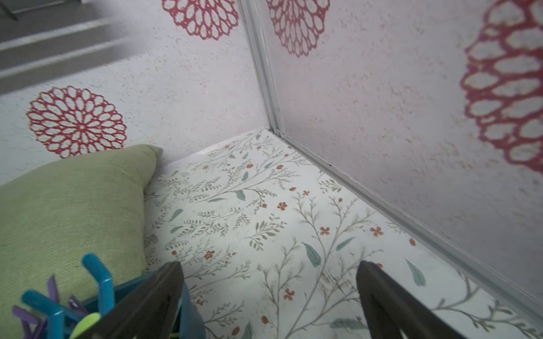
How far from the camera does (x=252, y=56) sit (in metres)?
0.531

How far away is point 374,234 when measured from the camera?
235 millimetres

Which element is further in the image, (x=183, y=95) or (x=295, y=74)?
(x=183, y=95)

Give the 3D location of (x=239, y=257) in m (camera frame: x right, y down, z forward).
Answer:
(-0.040, 0.116, 0.257)

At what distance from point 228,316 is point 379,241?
190 millimetres

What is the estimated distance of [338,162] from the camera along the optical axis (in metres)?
0.415

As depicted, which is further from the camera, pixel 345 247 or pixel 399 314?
pixel 345 247

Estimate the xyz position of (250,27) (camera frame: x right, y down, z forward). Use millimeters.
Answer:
(-47, -326, 477)

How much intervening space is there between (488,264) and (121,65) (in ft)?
2.331

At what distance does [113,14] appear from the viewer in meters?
0.400

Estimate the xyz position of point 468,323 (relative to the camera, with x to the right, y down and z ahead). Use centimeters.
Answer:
(16.4, 12.1, 15.6)

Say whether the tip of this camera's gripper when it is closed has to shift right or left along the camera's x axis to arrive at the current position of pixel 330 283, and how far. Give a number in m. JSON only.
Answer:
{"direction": "right", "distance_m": 0.066}

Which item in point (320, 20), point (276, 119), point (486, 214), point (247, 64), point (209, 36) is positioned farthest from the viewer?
point (276, 119)

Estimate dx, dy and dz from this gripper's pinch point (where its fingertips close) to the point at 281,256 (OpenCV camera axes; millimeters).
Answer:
(15, 57, 148)

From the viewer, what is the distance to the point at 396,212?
306 mm

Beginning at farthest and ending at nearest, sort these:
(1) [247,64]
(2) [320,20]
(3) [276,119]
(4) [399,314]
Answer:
(3) [276,119], (1) [247,64], (2) [320,20], (4) [399,314]

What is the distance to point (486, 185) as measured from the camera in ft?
0.635

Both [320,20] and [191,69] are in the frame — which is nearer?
[320,20]

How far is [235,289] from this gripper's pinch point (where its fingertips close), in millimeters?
162

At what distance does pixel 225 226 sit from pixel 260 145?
24.7 cm

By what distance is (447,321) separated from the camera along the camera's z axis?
0.525ft

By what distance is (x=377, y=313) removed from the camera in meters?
0.084

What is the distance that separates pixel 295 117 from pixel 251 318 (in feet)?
1.396

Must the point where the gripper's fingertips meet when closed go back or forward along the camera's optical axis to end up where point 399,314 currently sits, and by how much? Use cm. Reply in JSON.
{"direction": "back", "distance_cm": 2.6}

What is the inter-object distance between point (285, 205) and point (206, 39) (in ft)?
1.448

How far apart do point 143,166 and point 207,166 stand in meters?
0.137

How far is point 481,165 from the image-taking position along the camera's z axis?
0.191 metres
